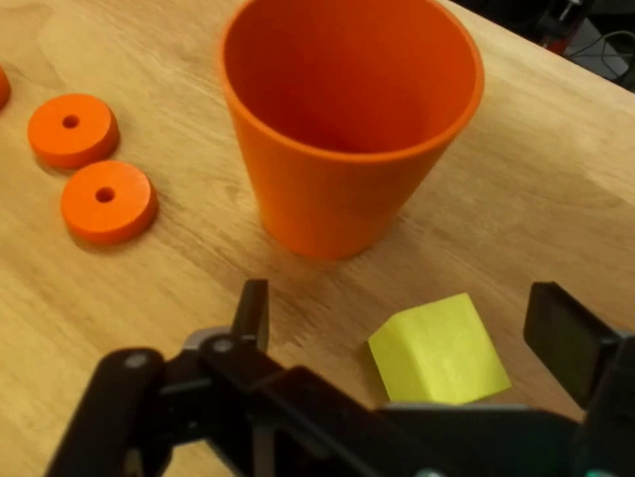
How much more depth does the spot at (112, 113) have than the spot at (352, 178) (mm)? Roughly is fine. 87
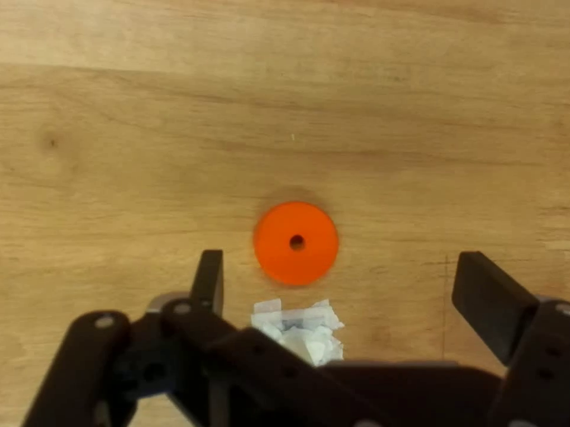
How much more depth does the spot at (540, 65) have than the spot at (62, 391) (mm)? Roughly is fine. 138
